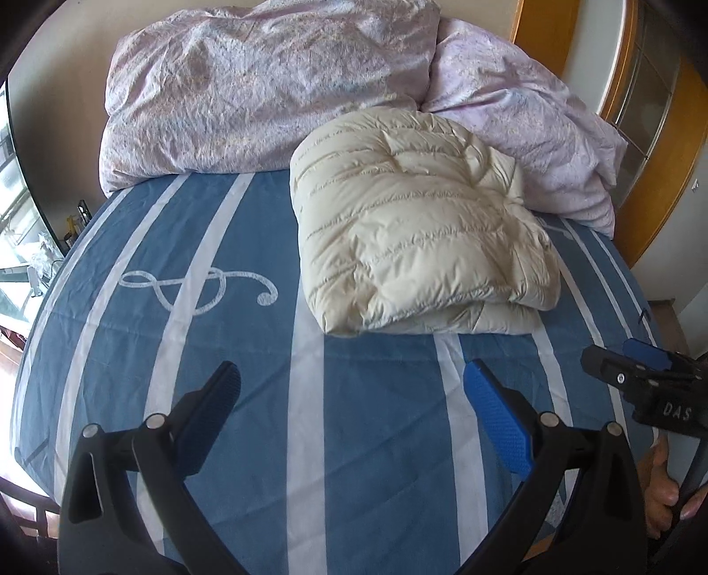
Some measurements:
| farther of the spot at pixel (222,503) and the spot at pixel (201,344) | the spot at pixel (201,344) |
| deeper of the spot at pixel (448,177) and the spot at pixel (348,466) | the spot at pixel (448,177) |
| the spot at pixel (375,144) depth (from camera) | 26.8 centimetres |
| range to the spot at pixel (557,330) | 26.9 centimetres |
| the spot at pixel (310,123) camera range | 36.3 centimetres |
